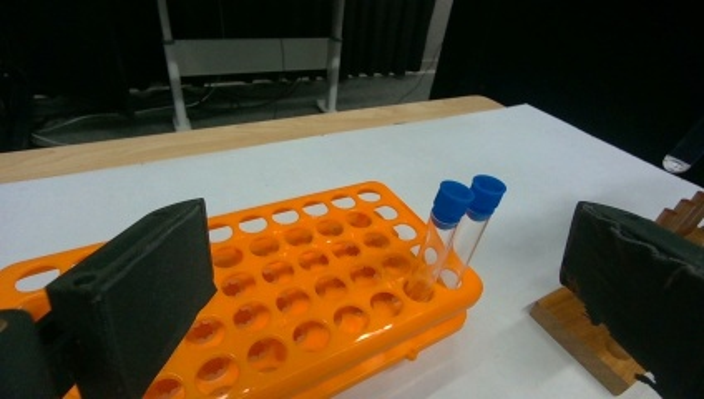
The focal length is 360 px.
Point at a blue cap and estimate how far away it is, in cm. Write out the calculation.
Pixel: (487, 188)
Edges: (477, 220), (492, 176)
Size in pixels = sqrt((492 - 477)^2 + (220 - 176)^2) = 46 px
Real size: about 2.3 cm
Depth = focal length * real size / size in pixels = 360 * 2.3 / 46 = 18.0 cm
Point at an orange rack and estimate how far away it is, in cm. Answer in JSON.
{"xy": [309, 321], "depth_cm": 18.3}
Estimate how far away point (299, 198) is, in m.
0.26
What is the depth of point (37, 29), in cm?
139.4
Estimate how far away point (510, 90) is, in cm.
121.6
